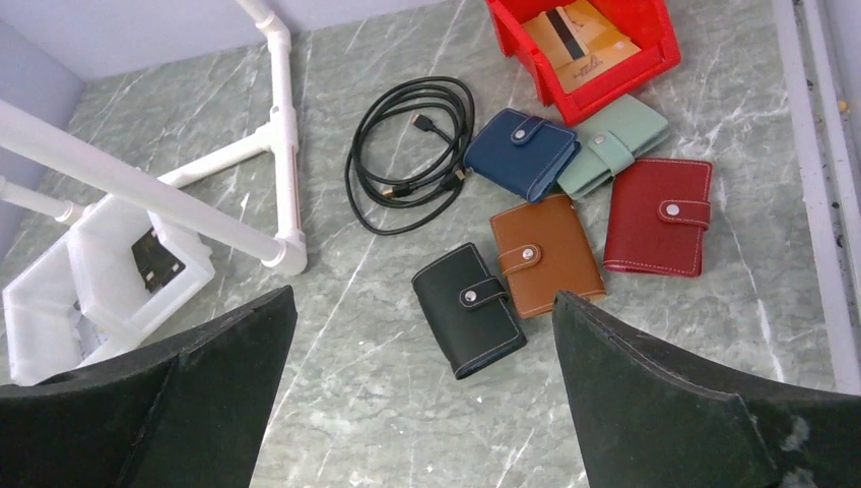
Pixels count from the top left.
> How much left-right adjustment before the fingers are lined up with the black card holder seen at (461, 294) (m)?
0.026 meters to the right
> right shift needed to reach the tan stitched leather wallet? Write 1 for yes and 0 for no.
1
> How much reach is still needed along the approach axis to get level with the black card holder (m)?
Approx. 0.136 meters
> Along the approach vector, what's the offset from the TCP to the tan stitched leather wallet (m)?
Approx. 0.153 meters
